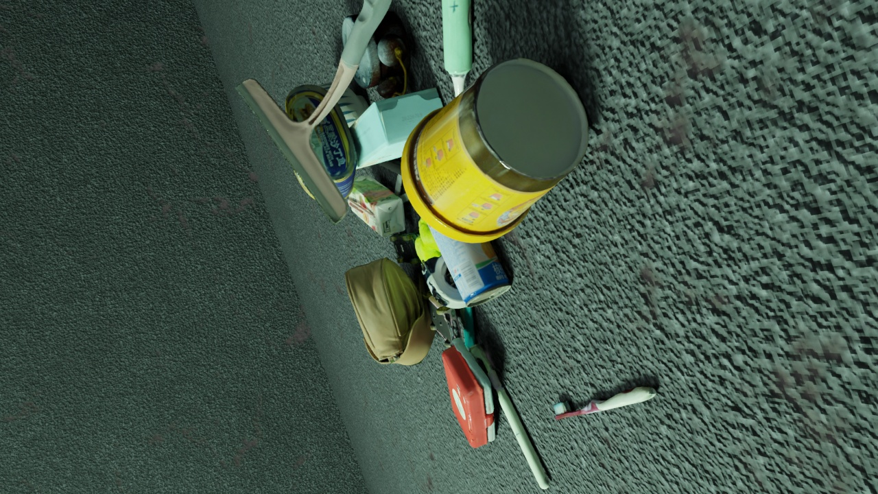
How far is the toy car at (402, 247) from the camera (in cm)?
89.2
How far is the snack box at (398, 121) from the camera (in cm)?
74.3
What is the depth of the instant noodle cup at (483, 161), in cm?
48.4
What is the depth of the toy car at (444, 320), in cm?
83.9
